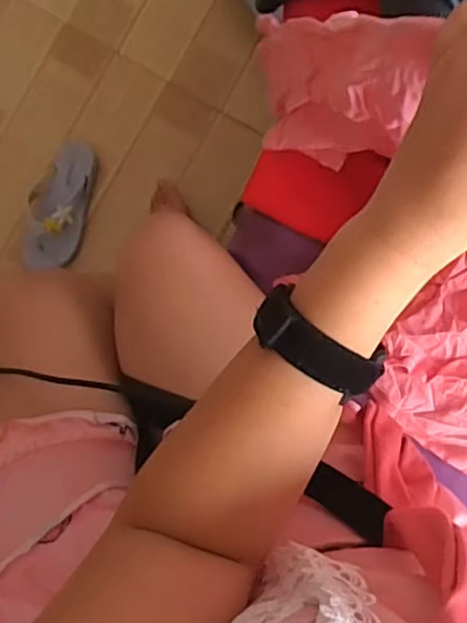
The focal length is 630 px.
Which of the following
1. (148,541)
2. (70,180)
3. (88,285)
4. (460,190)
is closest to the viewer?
(460,190)

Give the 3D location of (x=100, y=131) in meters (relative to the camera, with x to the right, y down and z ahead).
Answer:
(-0.213, -0.289, 1.077)

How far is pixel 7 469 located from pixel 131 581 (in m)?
0.289

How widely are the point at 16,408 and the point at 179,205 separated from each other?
552 millimetres

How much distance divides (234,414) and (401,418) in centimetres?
28.6

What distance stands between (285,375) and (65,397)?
1.067 feet

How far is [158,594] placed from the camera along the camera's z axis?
255mm

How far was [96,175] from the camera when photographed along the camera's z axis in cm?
106.3

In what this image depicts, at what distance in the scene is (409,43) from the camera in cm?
30.2

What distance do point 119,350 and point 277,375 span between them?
31.9cm

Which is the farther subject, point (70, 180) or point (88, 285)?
point (70, 180)

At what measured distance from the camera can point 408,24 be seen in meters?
0.297

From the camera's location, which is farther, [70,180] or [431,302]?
[70,180]

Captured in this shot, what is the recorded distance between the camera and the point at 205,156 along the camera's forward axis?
3.568 ft

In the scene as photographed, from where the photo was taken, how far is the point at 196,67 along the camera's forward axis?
1.085 metres

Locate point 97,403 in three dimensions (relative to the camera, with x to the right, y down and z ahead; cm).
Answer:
(-11.9, 8.2, 56.0)

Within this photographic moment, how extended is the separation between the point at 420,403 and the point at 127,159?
27.91 inches

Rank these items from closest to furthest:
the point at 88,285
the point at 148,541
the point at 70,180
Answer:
the point at 148,541 → the point at 88,285 → the point at 70,180

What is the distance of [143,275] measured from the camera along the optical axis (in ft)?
1.778

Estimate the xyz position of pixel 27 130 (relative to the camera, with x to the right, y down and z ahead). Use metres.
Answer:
(-0.329, -0.288, 1.079)

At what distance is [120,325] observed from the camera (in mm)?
583

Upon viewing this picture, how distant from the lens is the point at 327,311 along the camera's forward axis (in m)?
0.291
